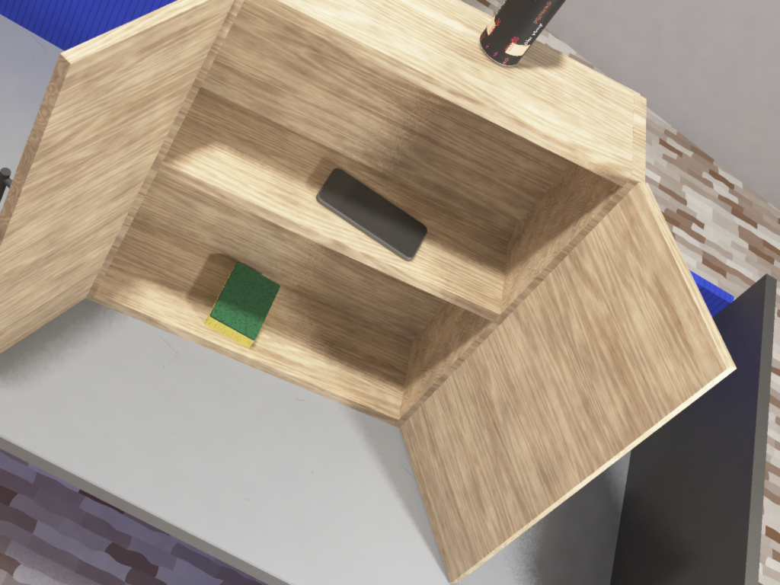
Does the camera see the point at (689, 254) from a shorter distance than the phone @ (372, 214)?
No

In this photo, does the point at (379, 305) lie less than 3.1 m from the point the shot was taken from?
Yes

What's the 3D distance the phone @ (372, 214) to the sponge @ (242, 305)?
~0.29 m

